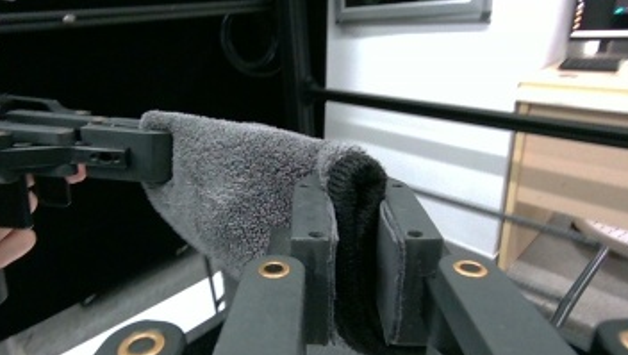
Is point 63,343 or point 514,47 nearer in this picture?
point 514,47

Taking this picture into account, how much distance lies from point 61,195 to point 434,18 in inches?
53.23

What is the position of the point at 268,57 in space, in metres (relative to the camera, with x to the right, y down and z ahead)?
(-0.177, -0.464, 1.511)

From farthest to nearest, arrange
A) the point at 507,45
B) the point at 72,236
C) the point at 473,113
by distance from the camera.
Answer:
the point at 72,236, the point at 507,45, the point at 473,113

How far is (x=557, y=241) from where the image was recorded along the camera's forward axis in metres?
1.67

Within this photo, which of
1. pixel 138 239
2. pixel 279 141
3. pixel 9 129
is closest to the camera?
pixel 279 141

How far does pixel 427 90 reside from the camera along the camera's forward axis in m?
1.41

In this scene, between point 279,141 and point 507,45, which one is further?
point 507,45

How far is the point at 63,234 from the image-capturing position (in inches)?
51.20

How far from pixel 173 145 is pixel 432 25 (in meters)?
1.34

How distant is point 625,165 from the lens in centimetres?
111.2

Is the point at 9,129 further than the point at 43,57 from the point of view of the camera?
No

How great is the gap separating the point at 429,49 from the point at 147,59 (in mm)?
950

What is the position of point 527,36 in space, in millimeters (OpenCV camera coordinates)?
(676, -447, 1228)

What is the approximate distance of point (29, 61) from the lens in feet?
3.35

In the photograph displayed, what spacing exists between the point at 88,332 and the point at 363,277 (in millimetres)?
1612

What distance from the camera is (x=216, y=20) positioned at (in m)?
1.37

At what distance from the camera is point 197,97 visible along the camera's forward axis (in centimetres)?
141.4

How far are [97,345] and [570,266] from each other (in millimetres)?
1644

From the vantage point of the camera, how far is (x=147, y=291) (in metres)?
1.56

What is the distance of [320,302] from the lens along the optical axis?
7.9cm

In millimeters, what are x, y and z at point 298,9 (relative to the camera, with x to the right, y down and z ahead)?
(-54, -598, 1386)

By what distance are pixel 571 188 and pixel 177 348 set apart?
57.04 inches
